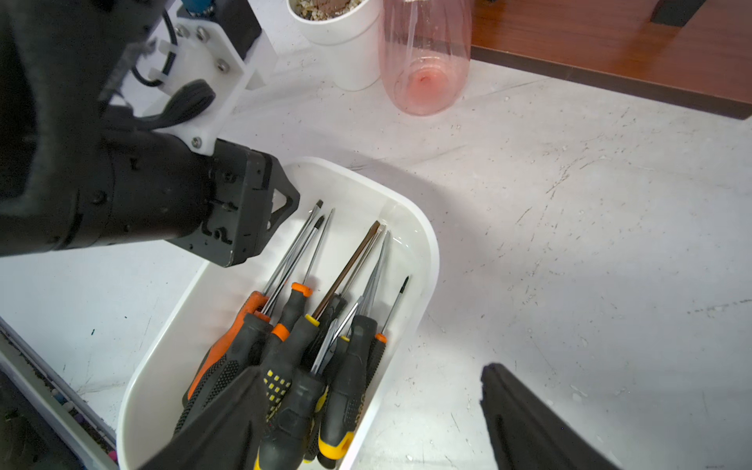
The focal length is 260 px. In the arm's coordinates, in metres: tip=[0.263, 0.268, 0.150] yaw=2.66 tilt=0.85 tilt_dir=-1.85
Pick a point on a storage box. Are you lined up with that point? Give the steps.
Storage box: at (202, 317)
Spot straight below the gripper: (408, 358)
Offset right in the picture ≈ -0.175 m
Offset up in the picture ≈ 0.028 m
Picture right, in the arm's axes = (cos(yaw), sin(yaw)) = (cos(2.66), sin(2.66)) = (-0.886, 0.463)
Picture up, in the arm's axes = (-sin(yaw), cos(yaw)) = (-0.463, -0.886)
Move = offset right × picture right + offset up × picture up = -0.175 × (-0.886, 0.463) + 0.028 × (-0.463, -0.886) = (0.142, -0.106) m
New position = tip + move = (0.263, 0.268) + (0.142, -0.106) = (0.405, 0.162) m
Distance to move = √(0.142² + (-0.106)²) = 0.177 m
Lined up (within 0.02 m)? 0.177 ≥ 0.02, so no
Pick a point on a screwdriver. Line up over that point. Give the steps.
Screwdriver: at (380, 340)
Spot straight below the gripper: (408, 358)
Offset right in the picture ≈ -0.022 m
Offset up in the picture ≈ 0.012 m
Picture right, in the arm's axes = (cos(yaw), sin(yaw)) = (cos(2.66), sin(2.66)) = (-0.886, 0.463)
Picture up, in the arm's axes = (-sin(yaw), cos(yaw)) = (-0.463, -0.886)
Move = offset right × picture right + offset up × picture up = -0.022 × (-0.886, 0.463) + 0.012 × (-0.463, -0.886) = (0.014, -0.021) m
New position = tip + move = (0.263, 0.268) + (0.014, -0.021) = (0.277, 0.247) m
Distance to move = √(0.014² + (-0.021)²) = 0.025 m
Lined up already (within 0.02 m)? 0.025 ≥ 0.02, so no
